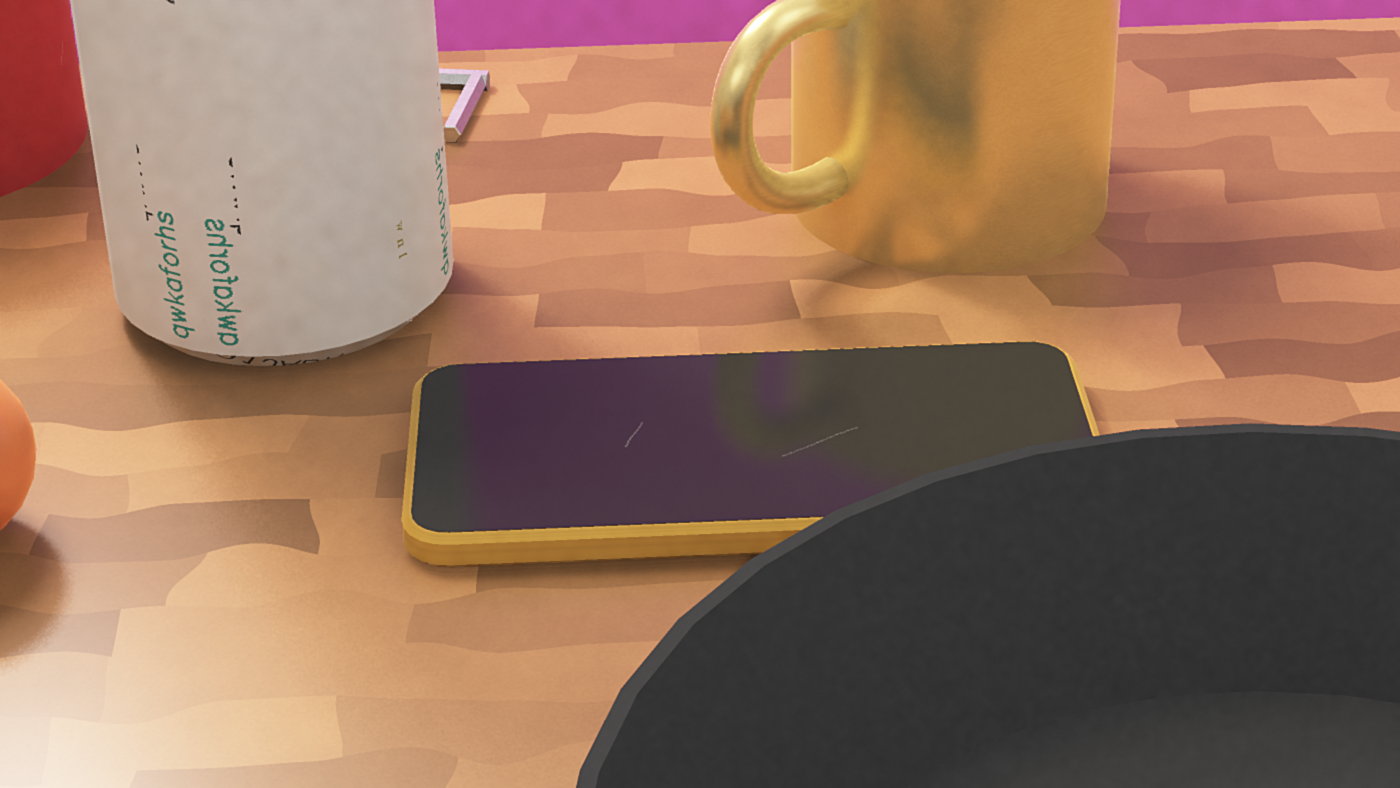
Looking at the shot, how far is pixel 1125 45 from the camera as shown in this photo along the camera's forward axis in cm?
74.8

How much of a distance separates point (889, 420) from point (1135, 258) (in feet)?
0.353

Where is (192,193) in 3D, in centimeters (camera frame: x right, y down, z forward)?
(-11.0, -4.3, 57.7)

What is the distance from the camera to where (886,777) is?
0.464 metres

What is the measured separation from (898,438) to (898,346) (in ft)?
0.126

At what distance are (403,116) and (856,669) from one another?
18.9 cm

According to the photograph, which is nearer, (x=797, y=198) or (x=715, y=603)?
(x=715, y=603)

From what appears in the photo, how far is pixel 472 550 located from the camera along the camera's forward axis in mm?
530

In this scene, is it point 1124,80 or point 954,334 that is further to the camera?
point 1124,80

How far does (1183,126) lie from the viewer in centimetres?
70.2

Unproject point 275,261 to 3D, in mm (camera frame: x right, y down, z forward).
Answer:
(-93, -29, 584)

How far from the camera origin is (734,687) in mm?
444

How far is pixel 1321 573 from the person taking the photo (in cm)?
48.7

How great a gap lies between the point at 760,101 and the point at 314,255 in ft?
0.577

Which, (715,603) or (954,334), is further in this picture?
(954,334)

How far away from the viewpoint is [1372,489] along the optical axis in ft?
1.592

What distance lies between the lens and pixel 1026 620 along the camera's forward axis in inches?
18.92
